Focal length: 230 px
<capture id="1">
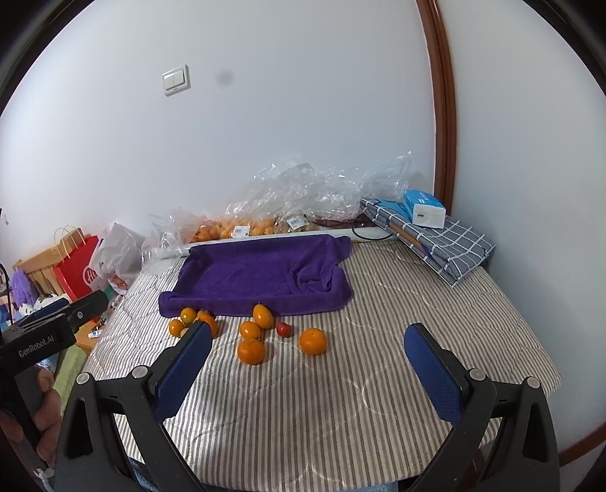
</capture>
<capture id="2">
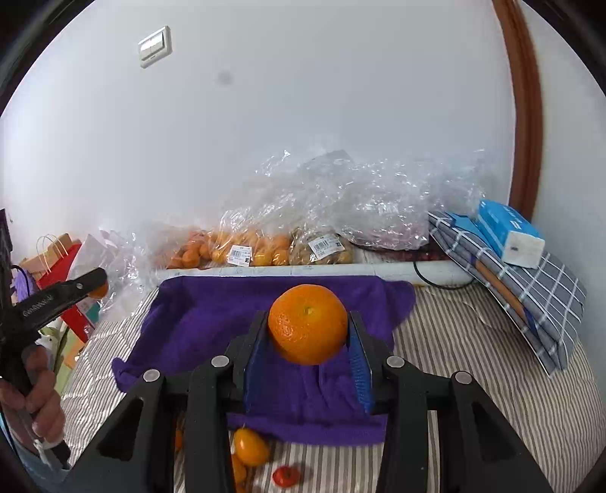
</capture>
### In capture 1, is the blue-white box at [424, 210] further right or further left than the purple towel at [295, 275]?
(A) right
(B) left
(A)

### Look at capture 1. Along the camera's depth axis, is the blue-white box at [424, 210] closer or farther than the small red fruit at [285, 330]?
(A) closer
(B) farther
(B)

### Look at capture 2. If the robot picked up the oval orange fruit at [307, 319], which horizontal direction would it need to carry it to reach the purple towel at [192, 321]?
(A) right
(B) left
(B)

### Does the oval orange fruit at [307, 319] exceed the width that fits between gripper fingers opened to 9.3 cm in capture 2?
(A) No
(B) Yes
(A)

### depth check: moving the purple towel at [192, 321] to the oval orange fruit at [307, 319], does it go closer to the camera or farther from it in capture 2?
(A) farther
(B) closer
(B)

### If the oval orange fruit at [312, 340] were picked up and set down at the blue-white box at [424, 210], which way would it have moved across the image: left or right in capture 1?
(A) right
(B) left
(A)

